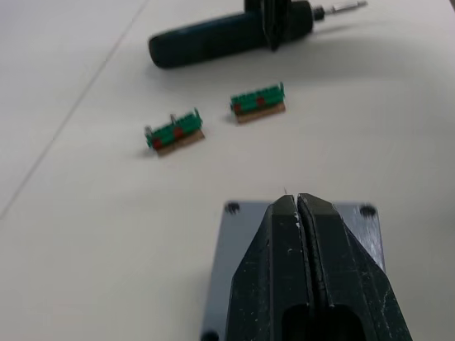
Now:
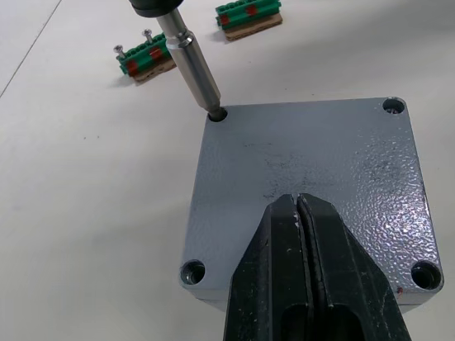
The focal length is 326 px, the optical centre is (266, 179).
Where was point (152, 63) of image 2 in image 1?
[174, 139]
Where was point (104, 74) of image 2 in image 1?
[131, 145]
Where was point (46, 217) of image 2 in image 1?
[76, 272]
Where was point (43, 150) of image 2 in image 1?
[76, 210]
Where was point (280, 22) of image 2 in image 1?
[283, 110]
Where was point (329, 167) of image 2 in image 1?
hidden
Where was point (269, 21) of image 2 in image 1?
[274, 108]
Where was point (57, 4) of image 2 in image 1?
[96, 77]
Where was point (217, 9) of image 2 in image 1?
[232, 99]
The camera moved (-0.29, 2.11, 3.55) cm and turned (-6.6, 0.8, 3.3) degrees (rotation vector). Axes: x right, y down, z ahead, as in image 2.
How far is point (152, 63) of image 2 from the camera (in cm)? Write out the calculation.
Match in image 1: (174, 139)
Lens distortion: small
With the camera's turn undone = (174, 139) rotated by (6.6, -0.8, -3.3) degrees = (164, 106)
Parallax in y = 106 - 63 = 43 px
Pixels from centre = 106 - 179 = -73 px
Depth = (focal length * move down - pixels from centre * move ahead) / parallax = (326 * 2.11 - (-73) * 3.55) / 43 = (687.86 - (-259.15)) / 43 = 947.01 / 43 = 22.0 cm
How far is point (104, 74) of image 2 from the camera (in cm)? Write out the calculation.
Match in image 1: (131, 145)
Lens distortion: small
With the camera's turn undone = (131, 145) rotated by (6.6, -0.8, -3.3) degrees = (120, 114)
Parallax in y = 114 - 74 = 40 px
Pixels from centre = 114 - 179 = -65 px
Depth = (focal length * move down - pixels from centre * move ahead) / parallax = (326 * 2.11 - (-65) * 3.55) / 40 = (687.86 - (-230.75)) / 40 = 918.61 / 40 = 23.0 cm
